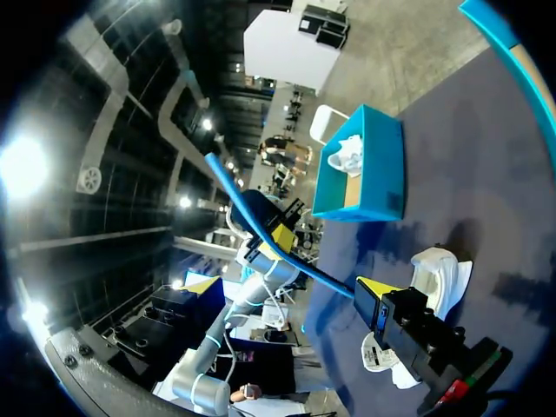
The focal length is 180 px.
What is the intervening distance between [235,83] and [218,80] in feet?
2.520

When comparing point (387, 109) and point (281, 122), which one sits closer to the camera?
point (387, 109)

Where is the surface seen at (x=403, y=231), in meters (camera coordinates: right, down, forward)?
(0.284, 0.045, 0.395)

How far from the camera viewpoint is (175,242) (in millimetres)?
5920

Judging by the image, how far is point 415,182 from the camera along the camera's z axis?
371 mm

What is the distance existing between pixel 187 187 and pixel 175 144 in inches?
71.05

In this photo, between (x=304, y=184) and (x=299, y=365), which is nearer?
(x=299, y=365)

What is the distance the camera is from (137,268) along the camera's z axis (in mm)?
4189

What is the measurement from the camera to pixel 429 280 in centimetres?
23.0

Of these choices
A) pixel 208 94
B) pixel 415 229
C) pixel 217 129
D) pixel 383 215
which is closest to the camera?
pixel 415 229

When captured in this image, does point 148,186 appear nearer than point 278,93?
Yes

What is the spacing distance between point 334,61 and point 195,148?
18.847 feet

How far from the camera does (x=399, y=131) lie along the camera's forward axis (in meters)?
0.425

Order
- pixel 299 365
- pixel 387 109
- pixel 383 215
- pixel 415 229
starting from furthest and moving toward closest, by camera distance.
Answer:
pixel 387 109, pixel 299 365, pixel 383 215, pixel 415 229

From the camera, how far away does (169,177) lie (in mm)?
5165

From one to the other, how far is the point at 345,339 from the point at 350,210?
0.454m

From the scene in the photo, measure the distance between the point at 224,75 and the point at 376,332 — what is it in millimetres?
7783

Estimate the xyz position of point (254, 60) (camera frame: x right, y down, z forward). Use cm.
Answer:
(-110.4, -480.2, 416.1)

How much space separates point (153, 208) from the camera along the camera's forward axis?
4704mm

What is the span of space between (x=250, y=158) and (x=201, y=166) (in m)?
2.094

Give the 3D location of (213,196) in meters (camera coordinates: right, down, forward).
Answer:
(-3.233, -0.709, 7.205)

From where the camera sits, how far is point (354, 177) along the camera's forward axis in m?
0.704

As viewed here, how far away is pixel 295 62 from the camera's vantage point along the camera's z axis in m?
4.157
